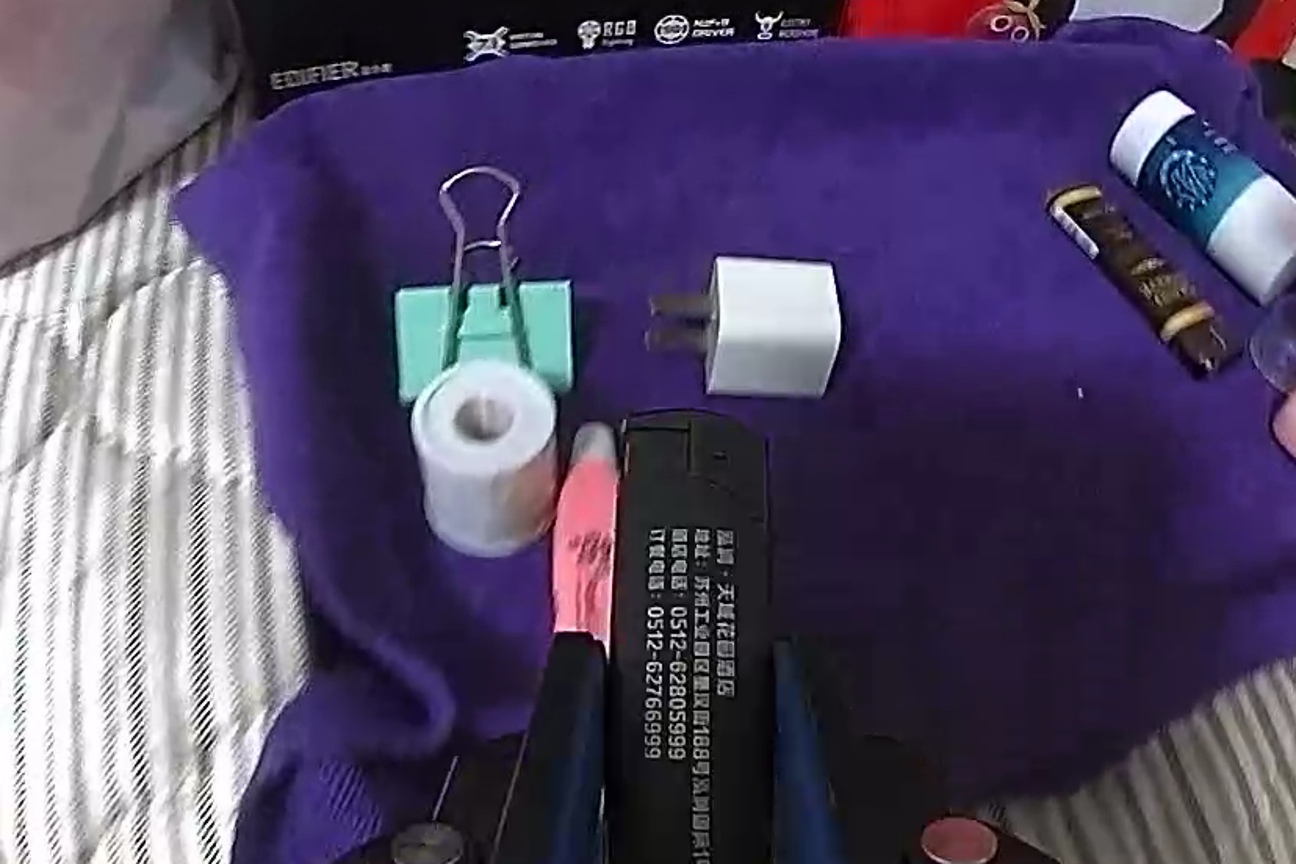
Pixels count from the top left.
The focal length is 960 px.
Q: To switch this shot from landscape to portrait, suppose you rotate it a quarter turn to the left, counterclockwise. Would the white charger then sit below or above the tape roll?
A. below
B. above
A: B
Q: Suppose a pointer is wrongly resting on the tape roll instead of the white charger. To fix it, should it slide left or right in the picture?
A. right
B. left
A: A
